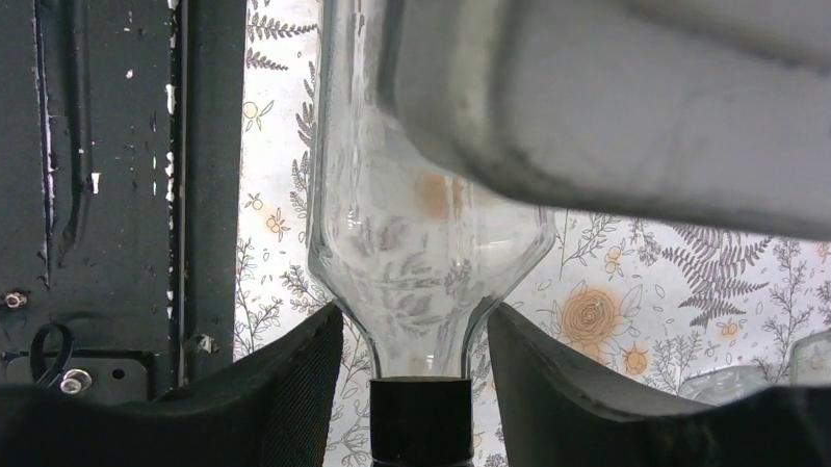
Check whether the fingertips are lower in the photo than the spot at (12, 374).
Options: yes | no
no
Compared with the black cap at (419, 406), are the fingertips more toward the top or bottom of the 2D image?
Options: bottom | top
top
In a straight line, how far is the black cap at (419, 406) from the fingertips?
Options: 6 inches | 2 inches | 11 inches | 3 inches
2 inches
